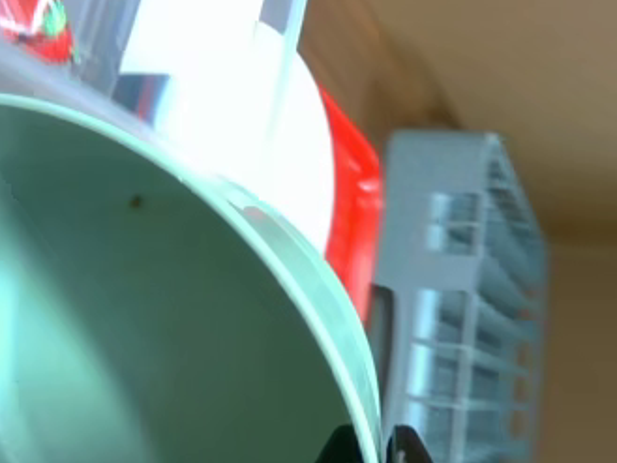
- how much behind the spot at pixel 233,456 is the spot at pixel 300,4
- 4.1 inches.
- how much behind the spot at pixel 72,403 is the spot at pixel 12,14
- 3.1 inches.
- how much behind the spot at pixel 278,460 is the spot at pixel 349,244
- 15.8 inches.
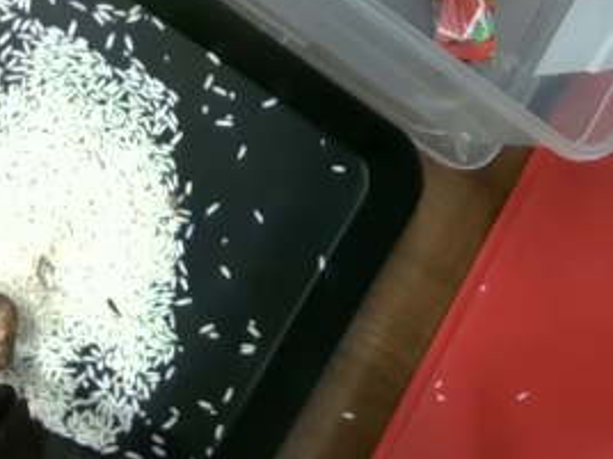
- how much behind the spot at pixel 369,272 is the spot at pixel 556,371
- 2.6 inches.
